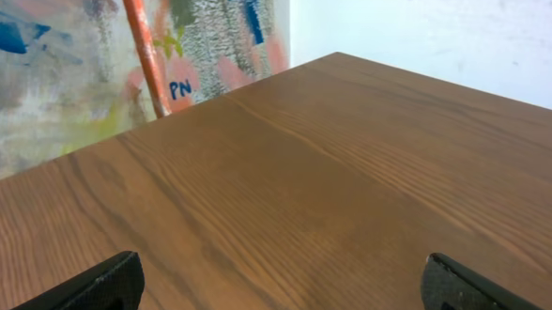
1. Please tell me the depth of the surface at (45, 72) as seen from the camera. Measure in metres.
0.598 m
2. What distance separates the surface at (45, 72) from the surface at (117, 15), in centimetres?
18.1 cm
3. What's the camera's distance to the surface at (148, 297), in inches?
10.1 in
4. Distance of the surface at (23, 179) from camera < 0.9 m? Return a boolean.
true
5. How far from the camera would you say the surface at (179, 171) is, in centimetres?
39.6 cm
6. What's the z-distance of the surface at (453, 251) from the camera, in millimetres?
279 mm
